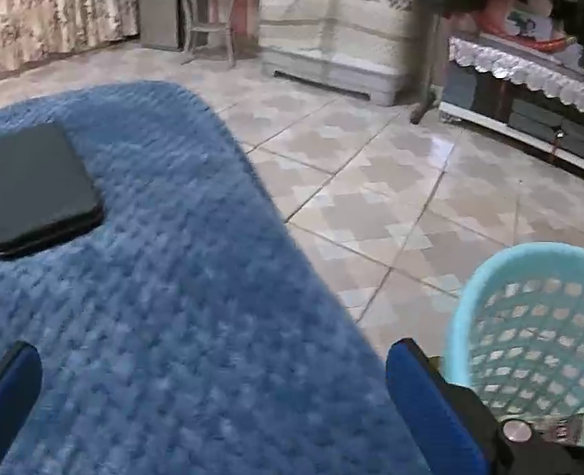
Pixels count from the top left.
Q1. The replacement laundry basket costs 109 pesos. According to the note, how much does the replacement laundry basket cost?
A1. It costs 109 pesos.

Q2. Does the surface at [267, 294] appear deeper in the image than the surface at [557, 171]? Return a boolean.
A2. False

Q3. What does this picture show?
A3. It shows a room with a tiled floor, a blue textured surface holding a flat black object, and a light blue basket with holes, with furniture in the background.

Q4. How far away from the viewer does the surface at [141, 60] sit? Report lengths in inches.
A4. 91.6

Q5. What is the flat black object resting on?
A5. It is resting on a blue textured surface.

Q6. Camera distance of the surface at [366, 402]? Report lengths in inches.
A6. 7.1

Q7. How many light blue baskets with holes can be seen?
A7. There is one light blue basket.

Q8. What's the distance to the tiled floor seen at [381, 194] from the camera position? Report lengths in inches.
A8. 50.8

